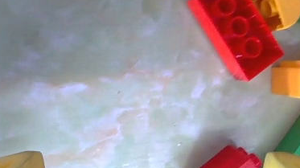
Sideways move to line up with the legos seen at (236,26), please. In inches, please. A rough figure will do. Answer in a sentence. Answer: The lateral shift required before the jaws line up with the legos seen at (236,26) is 2 inches right.
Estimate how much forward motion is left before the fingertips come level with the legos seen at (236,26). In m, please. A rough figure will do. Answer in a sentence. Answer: The axial distance from the jaws to the legos seen at (236,26) is 0.12 metres.
